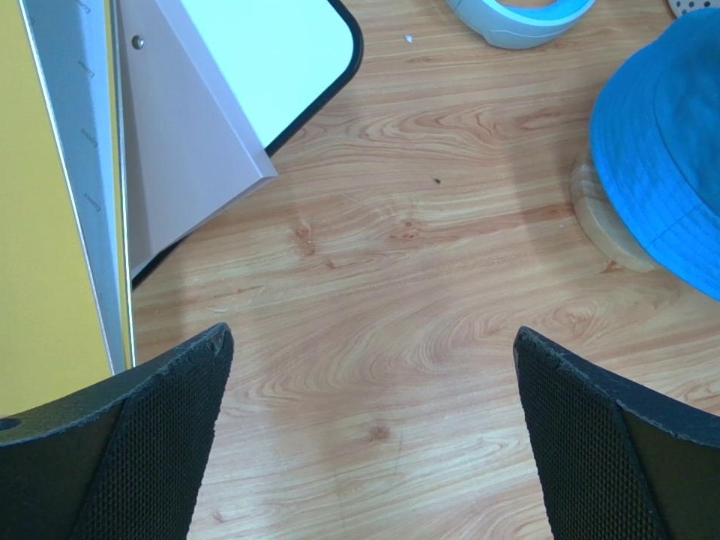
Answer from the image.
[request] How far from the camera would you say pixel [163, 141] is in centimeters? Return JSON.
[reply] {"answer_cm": 30.4}
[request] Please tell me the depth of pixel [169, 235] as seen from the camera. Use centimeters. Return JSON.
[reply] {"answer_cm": 31.9}
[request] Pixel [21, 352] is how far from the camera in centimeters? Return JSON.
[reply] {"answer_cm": 28.6}
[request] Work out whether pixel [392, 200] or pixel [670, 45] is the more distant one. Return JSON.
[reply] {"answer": "pixel [392, 200]"}
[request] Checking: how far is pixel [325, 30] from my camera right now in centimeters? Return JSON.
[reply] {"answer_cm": 29.1}
